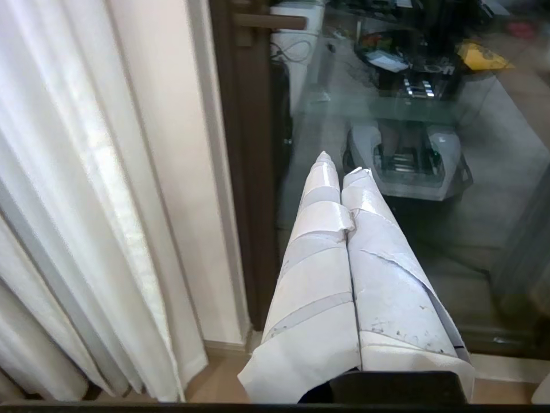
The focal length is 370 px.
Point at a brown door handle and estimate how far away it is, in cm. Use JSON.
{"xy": [275, 22], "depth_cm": 56.5}
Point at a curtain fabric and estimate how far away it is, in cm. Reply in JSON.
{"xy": [56, 236], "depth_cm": 62.1}
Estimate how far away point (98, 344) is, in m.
0.864
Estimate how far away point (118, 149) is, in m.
0.574
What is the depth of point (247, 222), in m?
0.901
